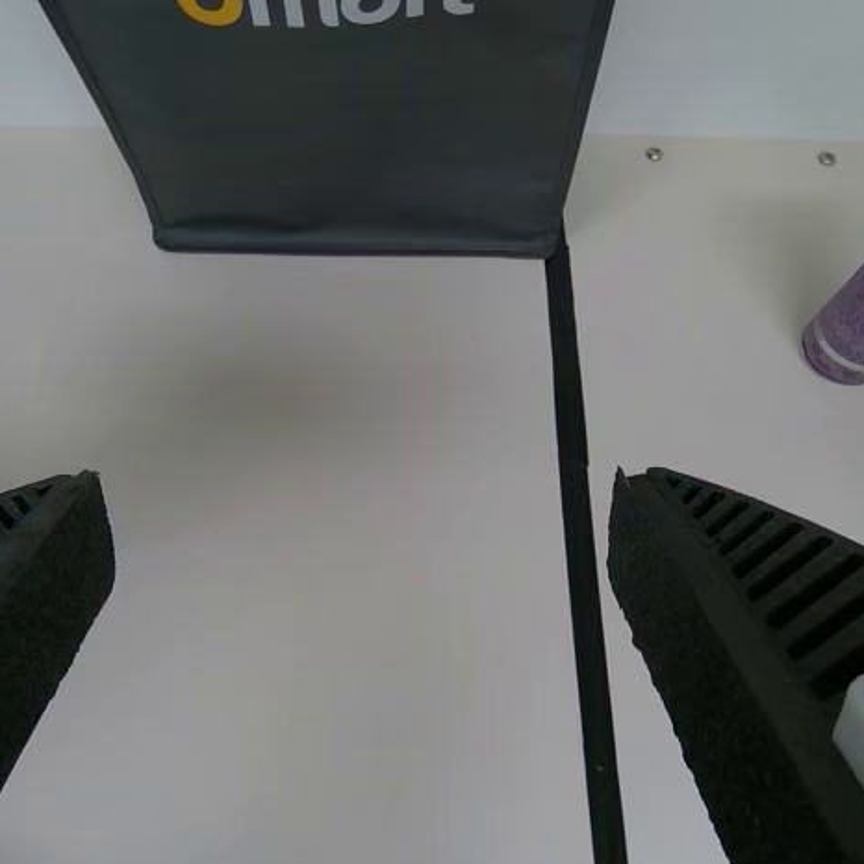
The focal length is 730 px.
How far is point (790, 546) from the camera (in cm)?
8.8
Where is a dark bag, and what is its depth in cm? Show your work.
Location: (277, 125)
Opposite edges: (110, 127), (583, 127)
Span in pixels = 583 - 110 = 473 px
Actual span ≈ 29.1 cm
Distance = focal length · actual span / span in pixels = 730 · 29.1 / 473 = 44.9 cm
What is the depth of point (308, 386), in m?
0.49
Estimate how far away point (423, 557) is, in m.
0.45
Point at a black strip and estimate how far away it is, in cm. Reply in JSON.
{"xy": [607, 824], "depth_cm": 38.7}
